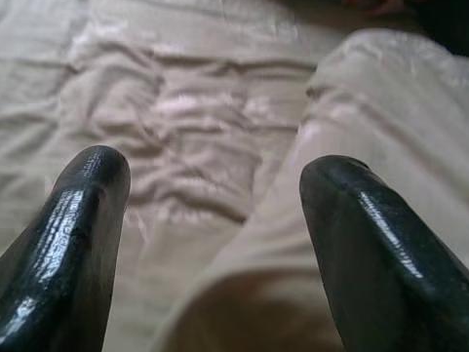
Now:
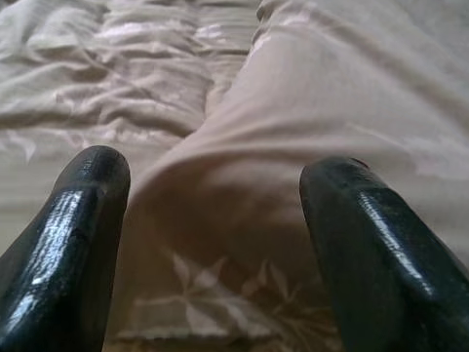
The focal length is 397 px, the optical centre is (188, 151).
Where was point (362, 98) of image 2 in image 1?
hidden
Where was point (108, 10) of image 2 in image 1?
[164, 81]
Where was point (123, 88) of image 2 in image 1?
[176, 166]
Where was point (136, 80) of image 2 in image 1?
[189, 158]
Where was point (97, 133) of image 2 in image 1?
[151, 212]
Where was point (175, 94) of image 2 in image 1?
[225, 173]
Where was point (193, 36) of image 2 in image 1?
[243, 110]
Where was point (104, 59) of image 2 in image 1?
[160, 136]
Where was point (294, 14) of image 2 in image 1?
[344, 103]
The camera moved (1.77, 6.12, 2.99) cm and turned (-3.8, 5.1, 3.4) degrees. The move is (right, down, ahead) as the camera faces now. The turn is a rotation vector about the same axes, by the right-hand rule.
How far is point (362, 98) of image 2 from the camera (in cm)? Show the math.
Same point in image 1: hidden, so can't triangulate
Estimated depth ≈ 34.0 cm
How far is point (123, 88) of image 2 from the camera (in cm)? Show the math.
Same point in image 1: (176, 166)
Lens distortion: small
Without the rotation = (176, 166) rotated by (3.8, -5.1, -3.4) degrees = (141, 141)
Shift in y = 141 − 88 = 53 px
Pixels from centre = 141 − 151 = -10 px
Depth = (focal length × move down − pixels from centre × move ahead) ÷ shift = (397 × 6.12 − (-10) × 2.99) ÷ 53 = (2429.64 − (-29.9)) ÷ 53 = 2459.54 ÷ 53 = 46.4 cm
